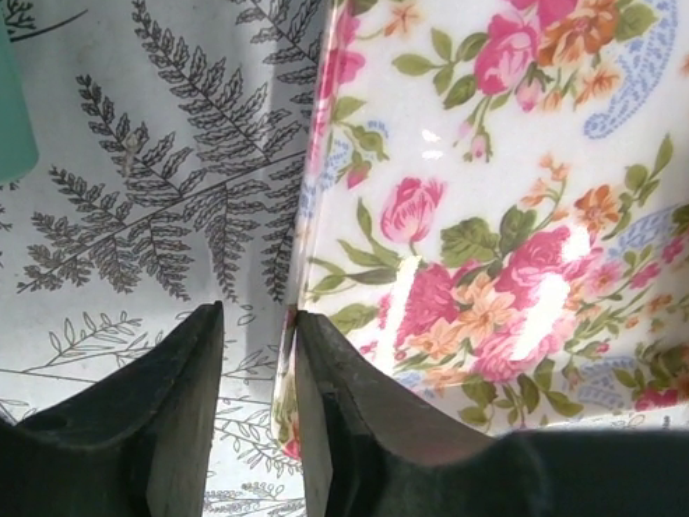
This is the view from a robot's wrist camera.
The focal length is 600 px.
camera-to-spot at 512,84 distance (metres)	0.143
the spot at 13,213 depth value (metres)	0.121
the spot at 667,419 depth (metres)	0.264
